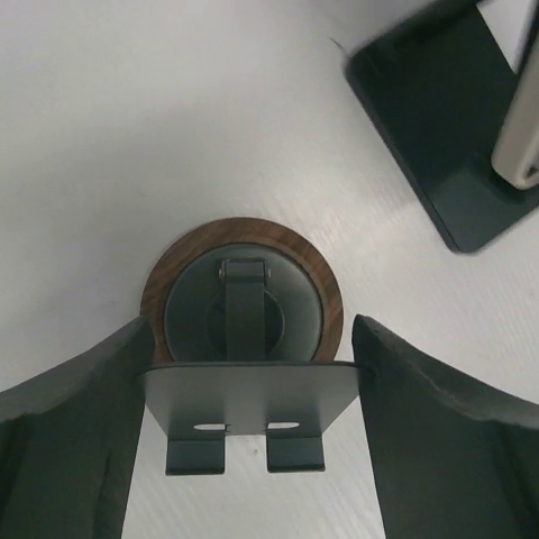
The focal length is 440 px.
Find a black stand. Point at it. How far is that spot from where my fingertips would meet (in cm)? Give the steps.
Where the fingertips would meet: pixel (254, 327), depth ≈ 14.9 cm
Black stand: pixel (435, 84), depth ≈ 20.8 cm
Ahead = object depth - fingertip depth = 20.8 - 14.9 = 5.9 cm
Right of the fingertips ≈ 8.6 cm
Down from the fingertips ≈ -10.9 cm
Total distance = √(ahead² + right² + down²) = √(5.9² + 8.6² + (-10.9)²) = 15.1 cm
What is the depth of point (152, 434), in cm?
21.1
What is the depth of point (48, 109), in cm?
19.4
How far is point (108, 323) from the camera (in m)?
0.20
